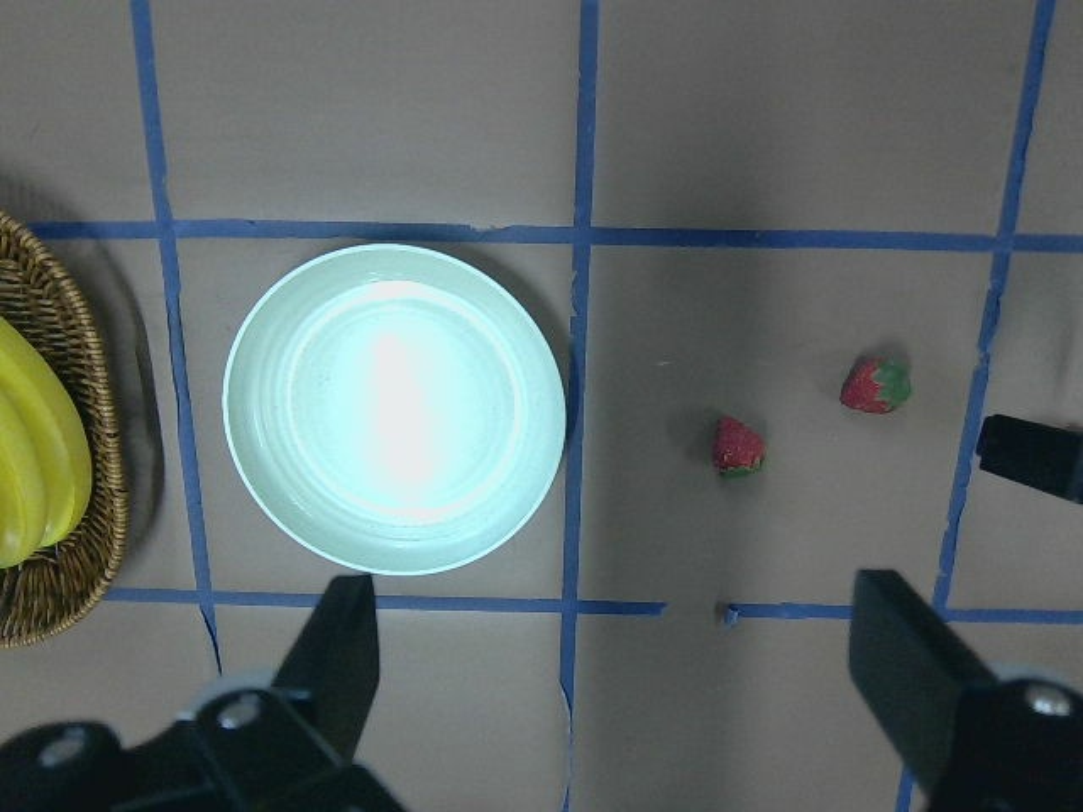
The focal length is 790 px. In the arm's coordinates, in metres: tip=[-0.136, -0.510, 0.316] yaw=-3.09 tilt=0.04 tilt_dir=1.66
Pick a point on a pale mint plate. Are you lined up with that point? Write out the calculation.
Pale mint plate: pixel (393, 393)
Going straight down, the gripper lands at: (585, 336)
Offset right in the image ≈ -0.114 m
Offset up in the image ≈ -0.031 m
Image right, in the arm's axes = (cos(yaw), sin(yaw)) = (cos(-3.09), sin(-3.09)) = (-0.999, -0.052)
Image up, in the arm's axes = (-sin(yaw), cos(yaw)) = (0.052, -0.999)
Move = offset right × image right + offset up × image up = -0.114 × (-0.999, -0.052) + (-0.031) × (0.052, -0.999) = (0.112, 0.037) m
Goal = tip + move = (-0.136, -0.510) + (0.112, 0.037) = (-0.024, -0.473) m
Length of the move = √(0.112² + 0.037²) = 0.118 m
Lined up (within 0.02 m)? 0.118 ≥ 0.02, so no
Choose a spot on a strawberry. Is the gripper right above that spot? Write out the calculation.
Strawberry: pixel (877, 384)
Going straight down, the gripper lands at: (585, 336)
Offset right in the image ≈ 0.162 m
Offset up in the image ≈ -0.025 m
Image right, in the arm's axes = (cos(yaw), sin(yaw)) = (cos(-3.09), sin(-3.09)) = (-0.999, -0.052)
Image up, in the arm's axes = (-sin(yaw), cos(yaw)) = (0.052, -0.999)
Move = offset right × image right + offset up × image up = 0.162 × (-0.999, -0.052) + (-0.025) × (0.052, -0.999) = (-0.163, 0.017) m
Goal = tip + move = (-0.136, -0.510) + (-0.163, 0.017) = (-0.299, -0.493) m
Length of the move = √((-0.163)² + 0.017²) = 0.164 m
Lined up (within 0.02 m)? 0.164 ≥ 0.02, so no
